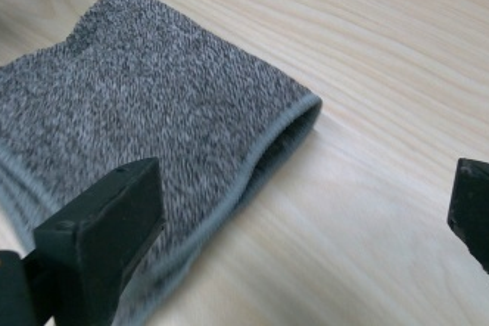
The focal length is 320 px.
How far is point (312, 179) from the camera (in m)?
0.163
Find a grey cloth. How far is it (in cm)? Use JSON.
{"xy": [140, 90], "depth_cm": 16.9}
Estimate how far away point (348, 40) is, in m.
0.213
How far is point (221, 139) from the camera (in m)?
0.151
